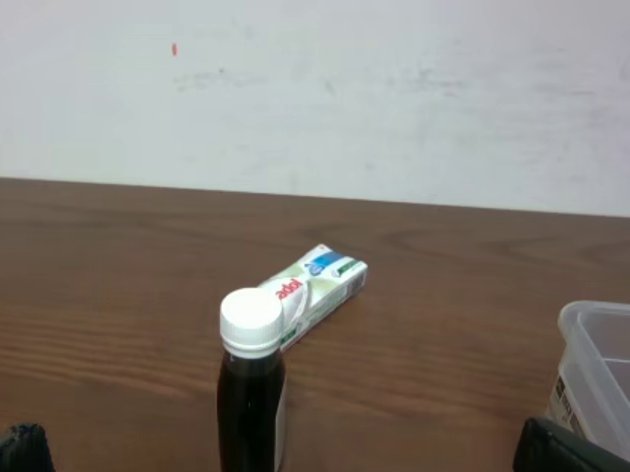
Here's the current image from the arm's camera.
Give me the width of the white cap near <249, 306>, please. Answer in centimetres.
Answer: 2.9 cm
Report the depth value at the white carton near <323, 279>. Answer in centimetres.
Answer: 40.6 cm
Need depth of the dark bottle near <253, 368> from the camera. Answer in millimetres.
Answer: 234 mm
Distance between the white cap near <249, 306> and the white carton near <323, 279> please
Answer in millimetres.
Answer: 183 mm
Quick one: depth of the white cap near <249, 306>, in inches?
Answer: 9.1 in
